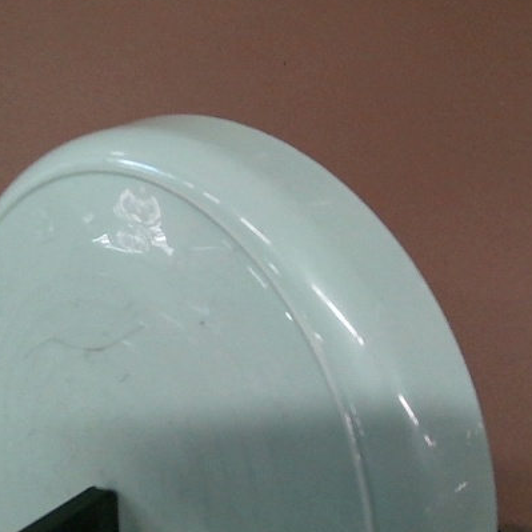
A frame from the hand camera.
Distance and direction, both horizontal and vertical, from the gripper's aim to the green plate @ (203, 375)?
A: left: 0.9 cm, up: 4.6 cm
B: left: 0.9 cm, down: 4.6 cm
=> A: left: 0.9 cm, up: 4.6 cm
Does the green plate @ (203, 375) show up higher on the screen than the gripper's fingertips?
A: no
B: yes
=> B: yes
